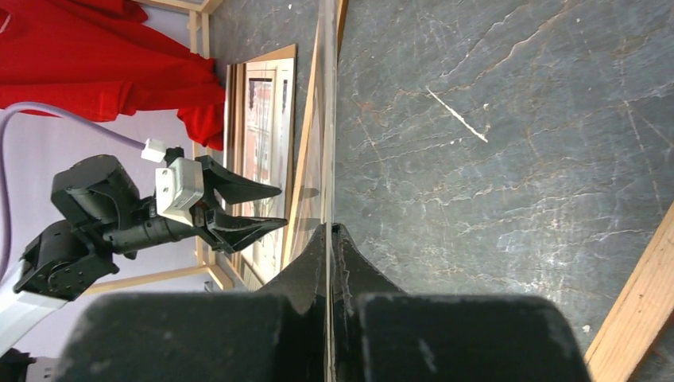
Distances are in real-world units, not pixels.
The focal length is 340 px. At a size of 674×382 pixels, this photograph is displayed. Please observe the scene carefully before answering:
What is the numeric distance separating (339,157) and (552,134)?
21.4 centimetres

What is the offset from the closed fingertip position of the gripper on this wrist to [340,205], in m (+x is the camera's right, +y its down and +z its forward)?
(0.007, -0.002, 0.225)

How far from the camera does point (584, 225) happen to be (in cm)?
18.3

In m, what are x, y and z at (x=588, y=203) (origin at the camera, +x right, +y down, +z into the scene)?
(0.135, 0.006, 0.181)

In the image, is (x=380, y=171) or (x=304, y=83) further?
(x=304, y=83)

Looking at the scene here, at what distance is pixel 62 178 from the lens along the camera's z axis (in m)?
0.352

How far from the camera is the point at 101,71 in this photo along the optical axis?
1.827 ft

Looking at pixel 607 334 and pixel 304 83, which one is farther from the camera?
pixel 304 83

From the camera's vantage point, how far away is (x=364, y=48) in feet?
1.071

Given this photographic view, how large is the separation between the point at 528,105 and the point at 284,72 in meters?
0.336

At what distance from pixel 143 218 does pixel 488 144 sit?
1.210ft

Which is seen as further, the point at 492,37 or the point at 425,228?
the point at 425,228

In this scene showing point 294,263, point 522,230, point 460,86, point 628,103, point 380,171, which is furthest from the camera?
point 380,171

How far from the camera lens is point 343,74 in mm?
356

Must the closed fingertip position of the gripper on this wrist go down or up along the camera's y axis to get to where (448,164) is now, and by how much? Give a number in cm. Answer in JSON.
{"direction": "up", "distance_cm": 3.7}

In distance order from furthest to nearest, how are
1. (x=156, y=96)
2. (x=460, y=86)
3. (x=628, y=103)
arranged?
(x=156, y=96) → (x=460, y=86) → (x=628, y=103)

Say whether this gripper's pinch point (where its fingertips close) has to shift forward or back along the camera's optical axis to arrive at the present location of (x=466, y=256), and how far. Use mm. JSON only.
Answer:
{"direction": "forward", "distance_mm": 96}

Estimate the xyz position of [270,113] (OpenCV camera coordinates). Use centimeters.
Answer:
(-9.6, -11.7, 50.9)

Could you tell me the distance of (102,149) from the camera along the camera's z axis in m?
0.773

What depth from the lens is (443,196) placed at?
25.9 cm

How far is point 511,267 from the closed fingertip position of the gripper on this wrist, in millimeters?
137

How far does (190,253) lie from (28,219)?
349 millimetres

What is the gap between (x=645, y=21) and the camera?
6.24 inches

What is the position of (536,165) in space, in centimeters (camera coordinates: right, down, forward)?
(11.9, -1.6, 20.2)

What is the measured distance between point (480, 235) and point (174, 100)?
57.7 centimetres

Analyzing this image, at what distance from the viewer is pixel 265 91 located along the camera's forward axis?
20.42 inches

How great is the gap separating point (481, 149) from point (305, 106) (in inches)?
9.83
